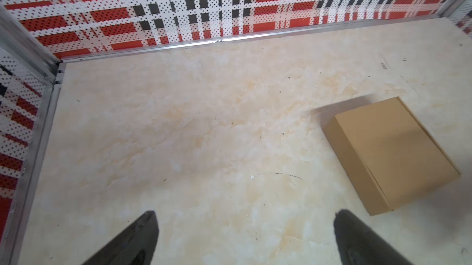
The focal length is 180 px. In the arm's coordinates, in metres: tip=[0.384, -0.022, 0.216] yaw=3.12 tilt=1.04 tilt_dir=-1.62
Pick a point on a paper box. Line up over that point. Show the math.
Paper box: at (391, 153)
Spot straight below the gripper: (238, 237)
Gap right in the picture ≈ 0.248 m
Gap up in the picture ≈ 0.106 m
Picture right, in the arm's axes = (cos(yaw), sin(yaw)) = (cos(3.12), sin(3.12)) = (-1.000, 0.022)
Picture up, in the arm's axes = (-sin(yaw), cos(yaw)) = (-0.022, -1.000)
Move = gap right · picture right + gap up · picture up = 0.248 · (-1.000, 0.022) + 0.106 · (-0.022, -1.000) = (-0.250, -0.101) m
Goal = tip + move = (0.384, -0.022) + (-0.250, -0.101) = (0.134, -0.123) m
Length of the move = √((-0.250)² + (-0.101)²) = 0.270 m
Lined up already (within 0.02 m)? 0.270 ≥ 0.02, so no
